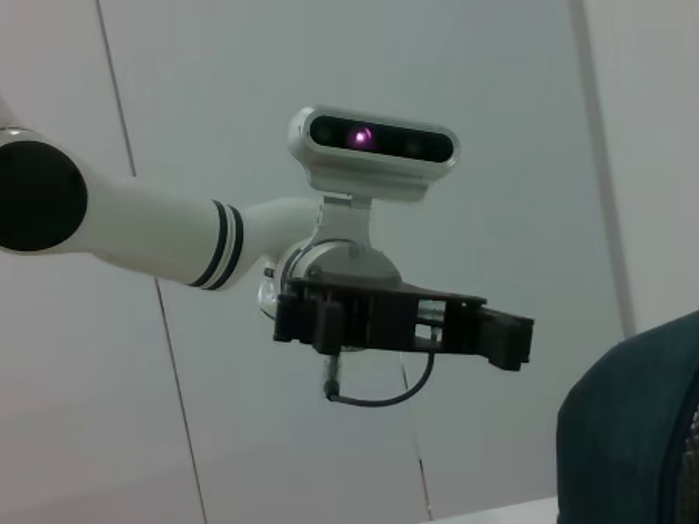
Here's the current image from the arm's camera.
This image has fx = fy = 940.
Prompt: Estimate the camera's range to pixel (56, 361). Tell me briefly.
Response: Pixel (56, 361) lies at roughly 1.54 m from the camera.

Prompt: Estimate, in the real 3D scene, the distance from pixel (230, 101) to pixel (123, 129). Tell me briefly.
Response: distance from pixel (230, 101) to pixel (123, 129) is roughly 0.17 m

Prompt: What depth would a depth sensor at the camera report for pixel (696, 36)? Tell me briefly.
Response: The image puts pixel (696, 36) at a depth of 1.00 m.

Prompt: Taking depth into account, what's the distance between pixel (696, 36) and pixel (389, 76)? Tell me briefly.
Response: distance from pixel (696, 36) to pixel (389, 76) is roughly 0.54 m

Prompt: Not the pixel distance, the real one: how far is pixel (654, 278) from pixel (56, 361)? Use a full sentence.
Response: Taking depth into account, pixel (654, 278) and pixel (56, 361) are 0.94 m apart.

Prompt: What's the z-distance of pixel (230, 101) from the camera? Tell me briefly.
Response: The image puts pixel (230, 101) at a depth of 1.46 m.

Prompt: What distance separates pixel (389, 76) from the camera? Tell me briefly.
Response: In camera coordinates, pixel (389, 76) has a depth of 1.44 m.

